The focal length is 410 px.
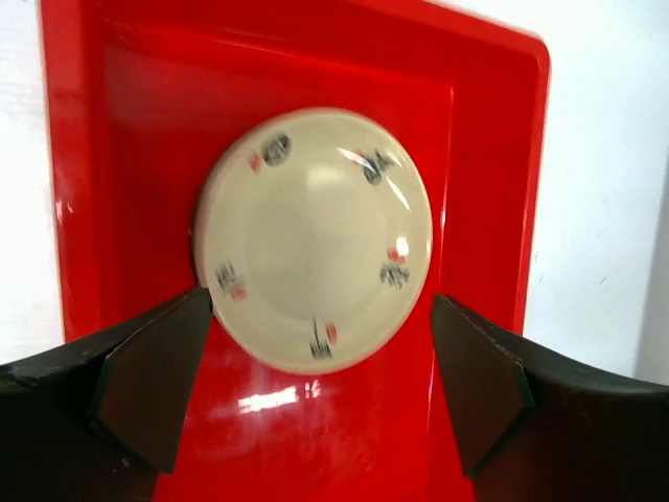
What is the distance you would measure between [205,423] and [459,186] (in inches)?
10.27

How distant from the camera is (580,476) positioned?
0.204 ft

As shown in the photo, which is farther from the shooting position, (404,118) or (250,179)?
(404,118)

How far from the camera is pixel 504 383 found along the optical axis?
84 millimetres

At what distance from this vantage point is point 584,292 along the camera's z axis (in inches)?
19.58

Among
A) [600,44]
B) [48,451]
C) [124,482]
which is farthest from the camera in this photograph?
[600,44]

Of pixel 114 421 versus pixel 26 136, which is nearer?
pixel 114 421

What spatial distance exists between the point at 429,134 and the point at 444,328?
0.775 ft

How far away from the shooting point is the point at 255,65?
0.825ft

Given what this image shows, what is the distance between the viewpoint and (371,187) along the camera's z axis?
26.5 centimetres

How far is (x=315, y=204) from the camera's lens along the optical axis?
0.810 feet

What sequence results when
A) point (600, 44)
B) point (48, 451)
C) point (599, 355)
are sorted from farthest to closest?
point (599, 355) > point (600, 44) > point (48, 451)

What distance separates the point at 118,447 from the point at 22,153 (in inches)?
7.25

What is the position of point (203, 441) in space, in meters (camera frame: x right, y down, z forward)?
(-0.089, 0.126, 0.275)

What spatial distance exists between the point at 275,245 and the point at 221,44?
0.122 m

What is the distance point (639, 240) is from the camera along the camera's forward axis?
547 mm

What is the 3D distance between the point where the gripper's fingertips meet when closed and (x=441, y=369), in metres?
0.049

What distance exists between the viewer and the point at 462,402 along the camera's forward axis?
0.365ft

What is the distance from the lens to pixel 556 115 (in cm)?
41.4

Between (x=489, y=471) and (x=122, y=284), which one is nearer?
(x=489, y=471)

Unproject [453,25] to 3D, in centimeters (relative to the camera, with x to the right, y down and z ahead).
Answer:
(6.9, -13.3, 23.6)

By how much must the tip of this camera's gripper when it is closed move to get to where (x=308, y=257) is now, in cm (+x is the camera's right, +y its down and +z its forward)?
(-1.0, -1.5, 10.1)

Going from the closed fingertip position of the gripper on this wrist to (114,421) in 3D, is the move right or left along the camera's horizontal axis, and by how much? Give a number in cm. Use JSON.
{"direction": "left", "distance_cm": 4.1}

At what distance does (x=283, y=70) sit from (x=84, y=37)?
0.428ft

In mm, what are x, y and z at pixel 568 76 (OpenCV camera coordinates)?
(238, -181, 413)

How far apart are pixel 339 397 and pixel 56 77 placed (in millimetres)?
274

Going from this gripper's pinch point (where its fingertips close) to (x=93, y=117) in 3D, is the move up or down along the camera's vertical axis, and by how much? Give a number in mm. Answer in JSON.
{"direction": "up", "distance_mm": 72}
